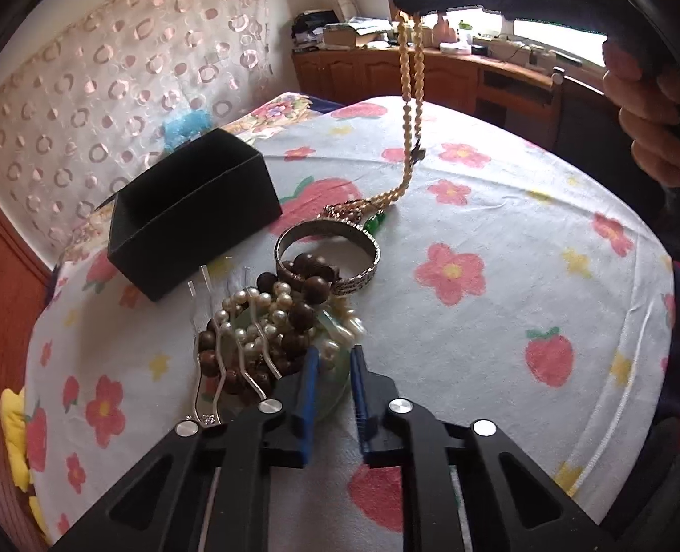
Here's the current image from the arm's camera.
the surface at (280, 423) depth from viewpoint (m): 0.072
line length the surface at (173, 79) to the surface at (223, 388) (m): 2.108
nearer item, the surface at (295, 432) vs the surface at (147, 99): surface at (295, 432)
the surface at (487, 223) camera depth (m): 0.175
